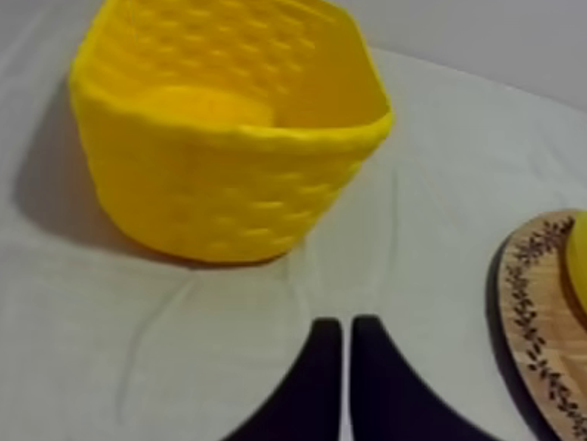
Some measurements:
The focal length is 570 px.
Looking through the camera, the surface at (537, 238) is about 45.7 centimetres away.
Looking through the camera, the basket at (222, 105) is about 49.8 centimetres away.
Looking through the camera, the surface at (225, 339) is about 33.5 centimetres away.
Looking through the camera, the surface at (342, 289) is about 38.9 centimetres away.
